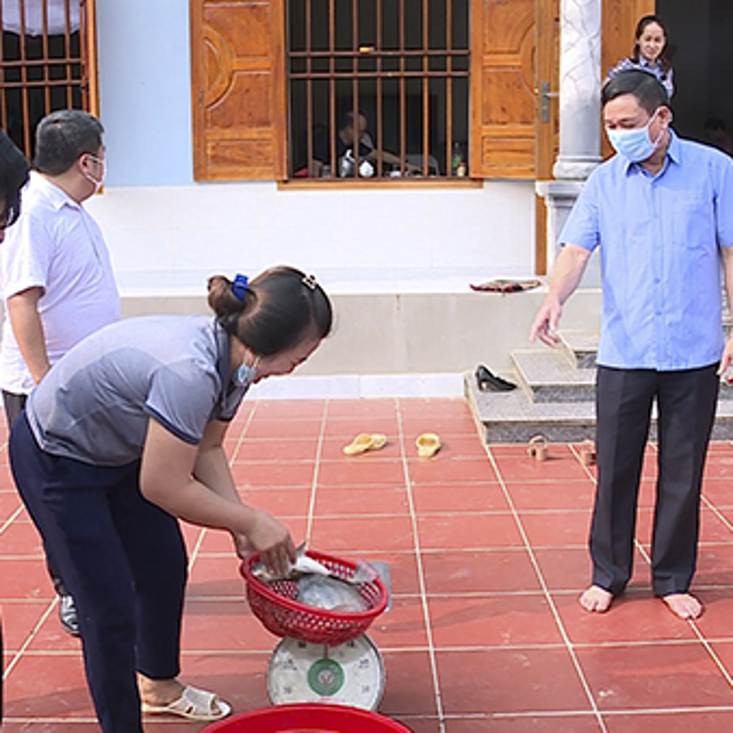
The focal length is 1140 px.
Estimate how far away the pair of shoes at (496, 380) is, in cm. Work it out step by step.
Edge pixels: (477, 365), (516, 389)
Physical span ≈ 26.4 cm
Apparent span = √((516 − 477)² + (389 − 365)²) = 46 px
Distance = focal length × physical span / apparent span = 1140 × 26.4 / 46 = 654.3 cm
